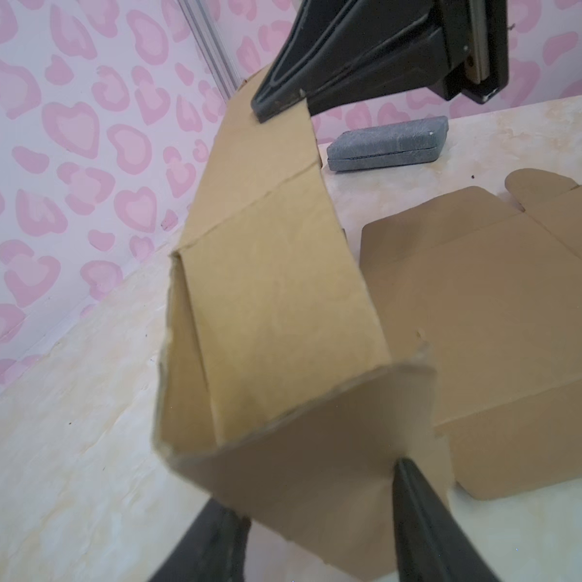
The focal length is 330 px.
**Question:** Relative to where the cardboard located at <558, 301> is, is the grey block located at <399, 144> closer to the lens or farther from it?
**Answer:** farther

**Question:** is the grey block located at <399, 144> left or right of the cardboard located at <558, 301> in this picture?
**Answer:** left

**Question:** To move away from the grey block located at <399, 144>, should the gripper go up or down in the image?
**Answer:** down

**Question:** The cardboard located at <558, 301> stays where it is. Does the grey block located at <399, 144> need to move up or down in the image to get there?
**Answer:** down

